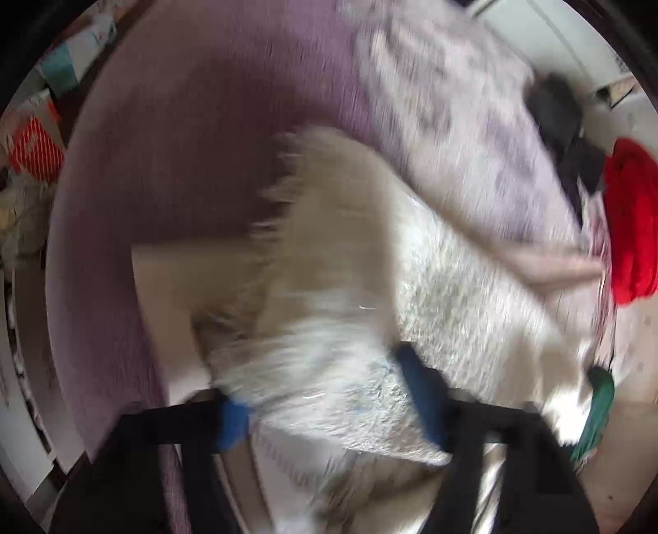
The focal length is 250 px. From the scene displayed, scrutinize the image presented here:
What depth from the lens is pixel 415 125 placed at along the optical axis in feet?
0.511

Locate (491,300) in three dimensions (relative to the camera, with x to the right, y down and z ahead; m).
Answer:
(0.128, 0.015, 0.169)

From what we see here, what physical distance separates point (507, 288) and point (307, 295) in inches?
6.76

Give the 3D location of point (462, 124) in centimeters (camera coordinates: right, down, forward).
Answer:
(11.5, -13.5, 16.4)

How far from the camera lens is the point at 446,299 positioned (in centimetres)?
16.2

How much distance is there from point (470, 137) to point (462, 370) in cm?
19.4

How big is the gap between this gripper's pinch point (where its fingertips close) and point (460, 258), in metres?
0.113

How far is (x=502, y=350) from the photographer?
17.8cm

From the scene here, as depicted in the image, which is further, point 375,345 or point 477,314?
point 477,314

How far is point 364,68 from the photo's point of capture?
14.6 cm

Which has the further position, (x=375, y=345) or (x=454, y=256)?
(x=454, y=256)

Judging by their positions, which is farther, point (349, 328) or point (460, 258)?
point (460, 258)

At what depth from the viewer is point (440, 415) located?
7.5 cm

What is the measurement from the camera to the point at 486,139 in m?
0.175

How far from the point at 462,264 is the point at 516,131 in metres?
0.217

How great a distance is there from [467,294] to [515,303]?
6.8 centimetres

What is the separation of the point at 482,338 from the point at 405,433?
0.095 metres

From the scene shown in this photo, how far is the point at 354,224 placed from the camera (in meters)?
0.124

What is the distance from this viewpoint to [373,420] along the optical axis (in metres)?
0.135

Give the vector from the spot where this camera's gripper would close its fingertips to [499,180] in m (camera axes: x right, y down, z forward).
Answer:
(0.161, -0.130, 0.052)

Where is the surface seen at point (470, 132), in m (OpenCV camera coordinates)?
(0.125, -0.132, 0.168)

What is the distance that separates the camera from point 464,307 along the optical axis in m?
0.164

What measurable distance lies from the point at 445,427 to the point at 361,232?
96 mm
